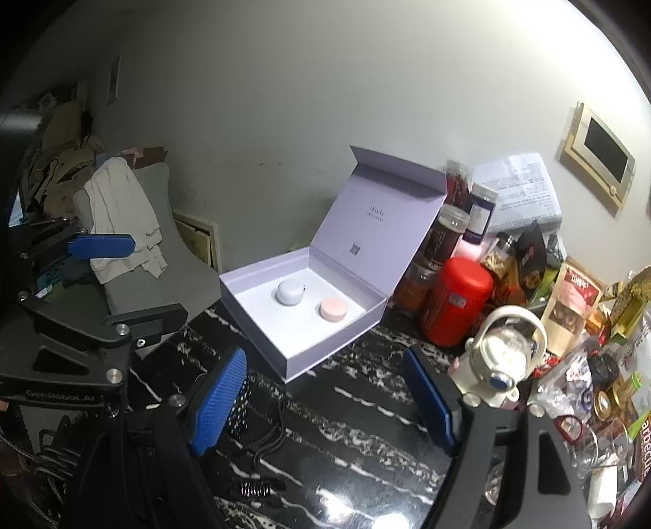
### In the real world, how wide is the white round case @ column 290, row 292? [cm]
5.1 cm

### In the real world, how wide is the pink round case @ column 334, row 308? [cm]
5.4 cm

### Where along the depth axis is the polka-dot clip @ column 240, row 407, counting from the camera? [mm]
282 mm

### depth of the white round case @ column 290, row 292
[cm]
46.8 cm

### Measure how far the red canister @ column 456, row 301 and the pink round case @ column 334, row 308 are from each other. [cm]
22.2 cm

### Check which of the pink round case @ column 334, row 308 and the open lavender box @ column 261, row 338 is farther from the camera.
the pink round case

